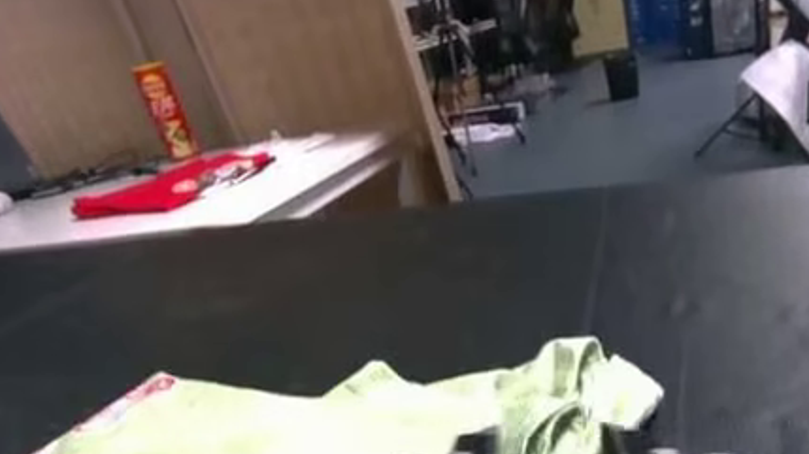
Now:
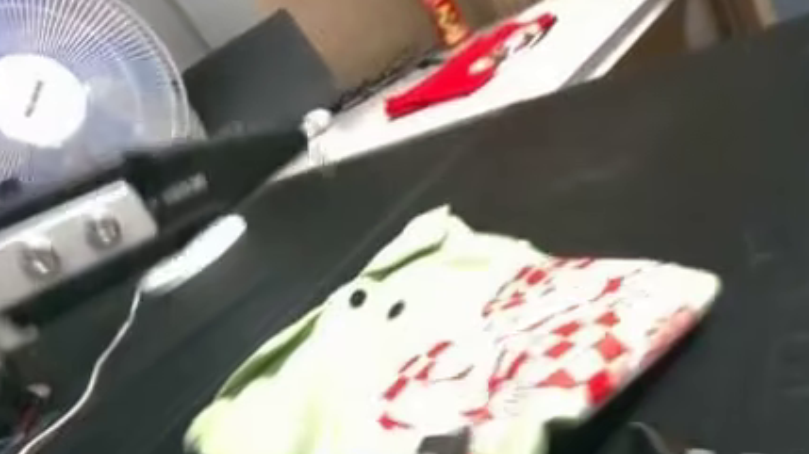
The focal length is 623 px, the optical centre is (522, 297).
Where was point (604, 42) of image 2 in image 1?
[307, 190]
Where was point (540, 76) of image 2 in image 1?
[242, 206]
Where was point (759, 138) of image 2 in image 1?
[367, 288]
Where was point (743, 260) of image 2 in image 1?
[303, 384]
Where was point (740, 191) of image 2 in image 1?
[331, 328]
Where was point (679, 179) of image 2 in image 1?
[294, 313]
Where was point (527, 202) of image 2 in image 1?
[163, 318]
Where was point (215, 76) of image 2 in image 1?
out of view
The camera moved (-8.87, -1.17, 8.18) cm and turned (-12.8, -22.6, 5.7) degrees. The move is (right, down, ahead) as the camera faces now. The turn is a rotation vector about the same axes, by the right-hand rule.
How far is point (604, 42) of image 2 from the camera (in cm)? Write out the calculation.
Match in image 1: (307, 190)
Lens distortion: small
With the camera's turn undone = (307, 190) rotated by (12.8, 22.6, -5.7) degrees = (540, 58)
Parallax in x = 540 - 604 = -64 px
Pixels from centre = 540 - 522 = 18 px
Depth = (focal length * move right - pixels from centre * move ahead) / parallax = (623 * (-8.87) - 18 * 8.18) / (-64) = (-5526.01 - 147.24) / (-64) = -5673.25 / (-64) = 88.6 cm
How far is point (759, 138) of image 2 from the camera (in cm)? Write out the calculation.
Match in image 1: (367, 288)
Lens distortion: small
With the camera's turn undone = (367, 288) rotated by (12.8, 22.6, -5.7) degrees = (609, 149)
Parallax in x = 609 - 759 = -150 px
Pixels from centre = 609 - 522 = 87 px
Depth = (focal length * move right - pixels from centre * move ahead) / parallax = (623 * (-8.87) - 87 * 8.18) / (-150) = (-5526.01 - 711.66) / (-150) = -6237.67 / (-150) = 41.6 cm
